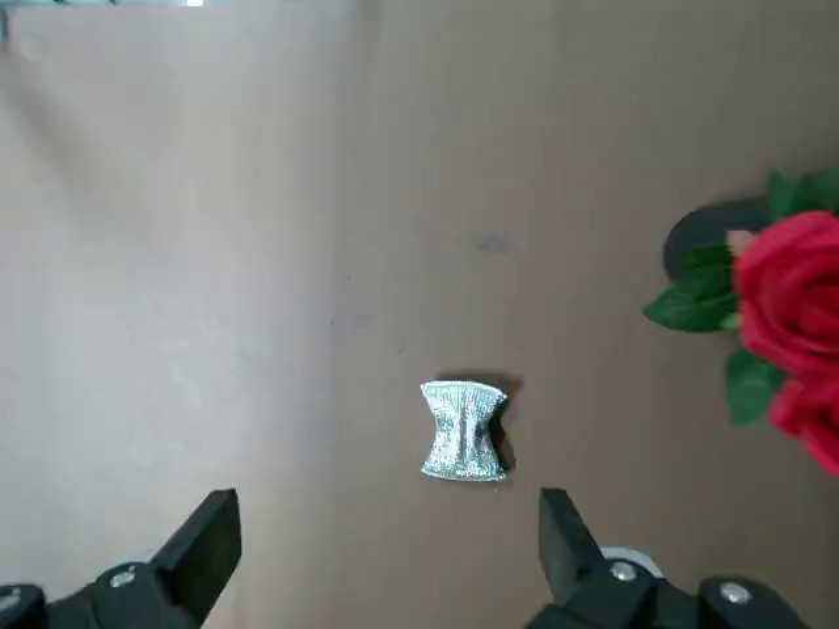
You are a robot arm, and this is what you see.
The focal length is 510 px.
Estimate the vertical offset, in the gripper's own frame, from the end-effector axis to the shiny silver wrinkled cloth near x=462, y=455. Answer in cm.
14.7 cm down
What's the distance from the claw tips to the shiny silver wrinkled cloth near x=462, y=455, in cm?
42.5 cm
